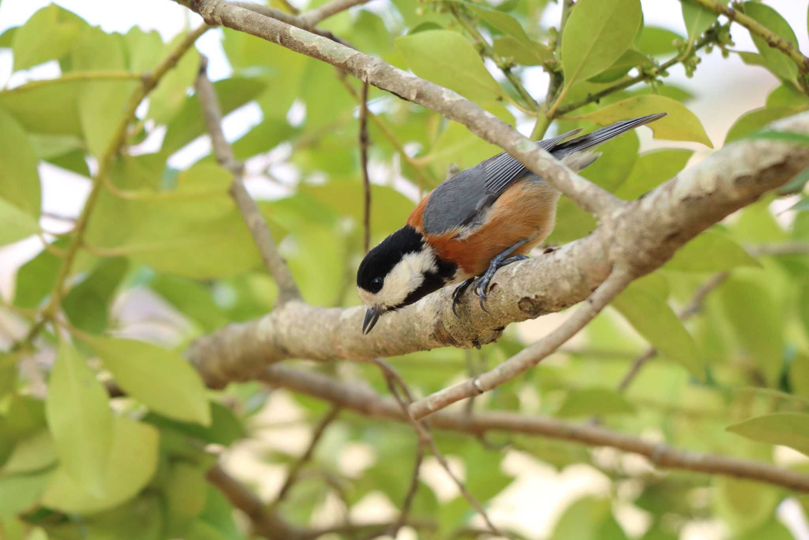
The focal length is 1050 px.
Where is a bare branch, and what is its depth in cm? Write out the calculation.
Location: (241, 190)
Opposite edges: (202, 57), (290, 299)
Apparent span = sqrt((290 - 202)^2 + (299 - 57)^2) = 258 px
Actual span ≈ 9.8 cm
Depth = focal length * actual span / apparent span = 1050 * 9.8 / 258 = 39.9 cm
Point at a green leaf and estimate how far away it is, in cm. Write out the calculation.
Location: (79, 419)
Opposite edges: (64, 340), (94, 494)
Apparent span = sqrt((94 - 64)^2 + (494 - 340)^2) = 157 px
Actual span ≈ 5.5 cm
Depth = focal length * actual span / apparent span = 1050 * 5.5 / 157 = 36.8 cm
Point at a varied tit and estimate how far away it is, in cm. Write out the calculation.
Location: (473, 227)
Opposite edges: (362, 299), (663, 112)
Apparent span = sqrt((663 - 362)^2 + (299 - 112)^2) = 354 px
Actual span ≈ 12.3 cm
Depth = focal length * actual span / apparent span = 1050 * 12.3 / 354 = 36.5 cm
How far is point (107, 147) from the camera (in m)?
0.395
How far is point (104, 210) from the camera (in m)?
0.408
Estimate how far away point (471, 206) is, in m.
0.364
